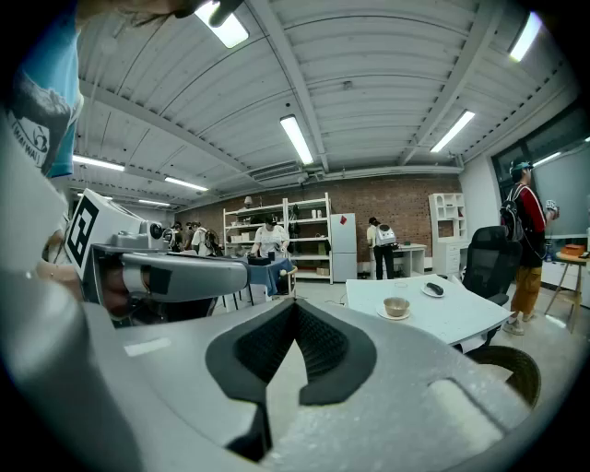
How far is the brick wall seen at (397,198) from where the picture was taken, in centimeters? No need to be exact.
296 centimeters.
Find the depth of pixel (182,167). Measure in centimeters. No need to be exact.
271 centimeters.
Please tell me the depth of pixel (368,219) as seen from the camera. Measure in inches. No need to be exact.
126 inches.
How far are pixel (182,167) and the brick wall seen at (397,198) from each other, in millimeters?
5357 millimeters.
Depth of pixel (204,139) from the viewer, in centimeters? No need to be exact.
198 centimeters.
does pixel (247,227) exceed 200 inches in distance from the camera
No.
